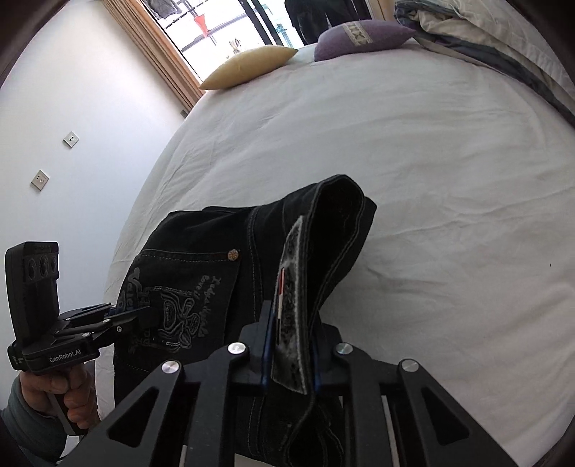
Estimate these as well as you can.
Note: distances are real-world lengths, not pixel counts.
distance from pixel (463, 295) to pixel (384, 243) is roughly 3.4 inches
The additional distance from the camera to pixel (438, 370), beyond pixel (300, 309), is 1.1 inches.
The picture puts pixel (305, 66) at a depth of 20.7 inches.
Of pixel (384, 243) and pixel (193, 290), the shallower in depth is pixel (384, 243).
In this photo, of pixel (463, 295) and pixel (432, 117), the one closer to the camera is pixel (463, 295).
